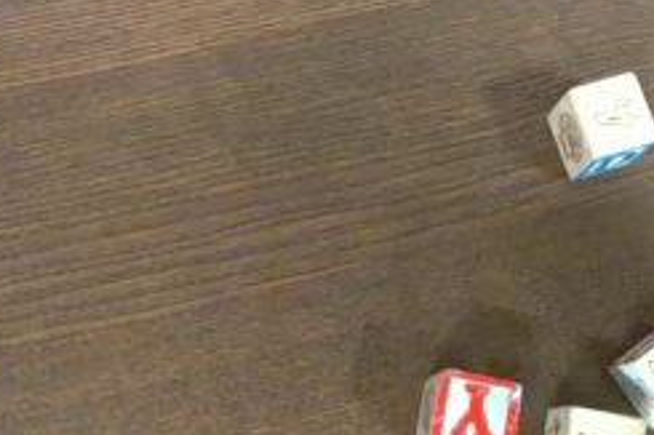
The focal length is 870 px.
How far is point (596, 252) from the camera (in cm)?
36.6
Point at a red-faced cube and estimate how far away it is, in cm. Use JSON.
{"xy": [473, 401], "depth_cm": 31.3}
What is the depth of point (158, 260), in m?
0.340
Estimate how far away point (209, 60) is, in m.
0.360
